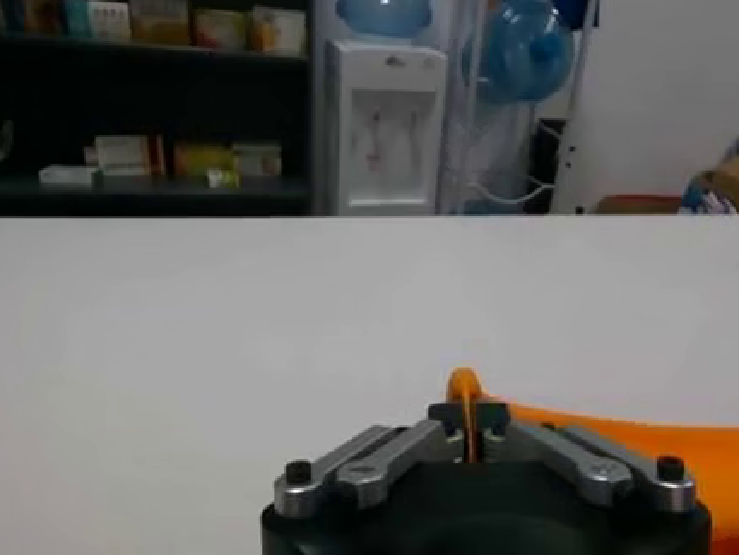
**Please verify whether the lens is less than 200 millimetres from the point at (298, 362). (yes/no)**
no

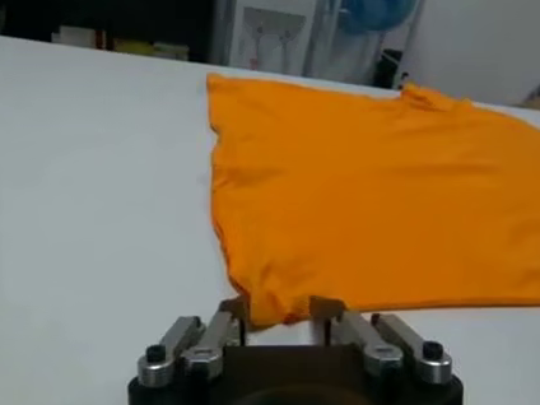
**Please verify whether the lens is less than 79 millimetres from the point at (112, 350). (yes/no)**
no

